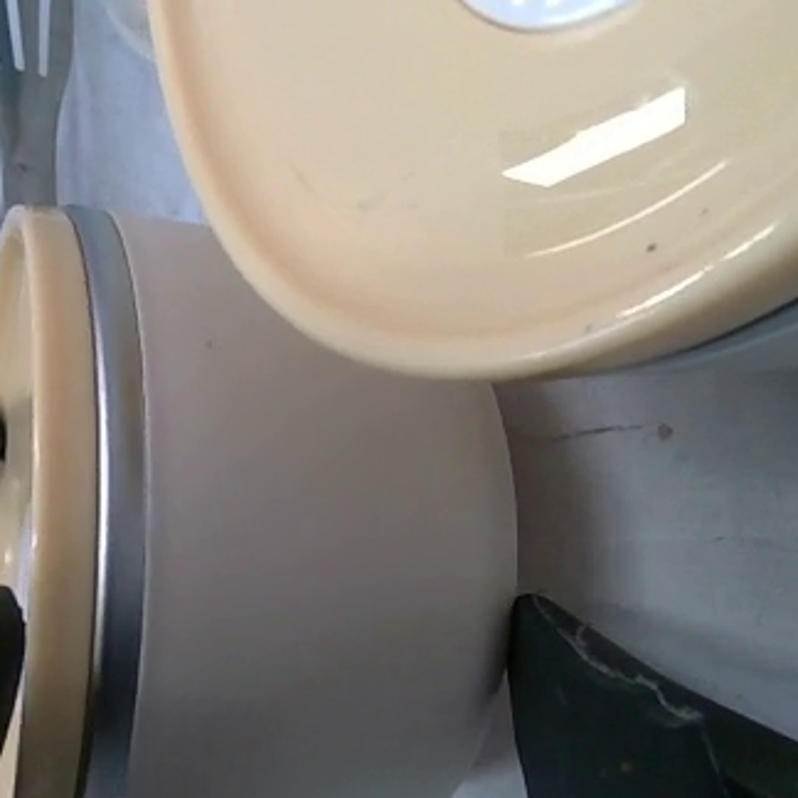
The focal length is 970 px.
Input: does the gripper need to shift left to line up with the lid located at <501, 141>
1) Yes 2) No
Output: 2
